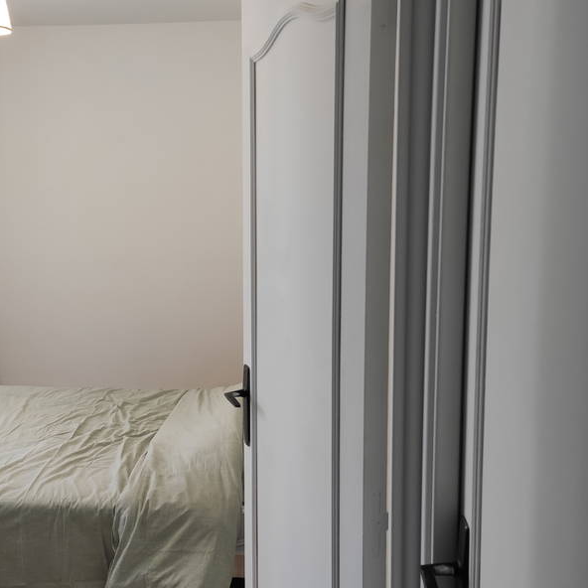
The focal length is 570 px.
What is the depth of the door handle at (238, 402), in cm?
152.1
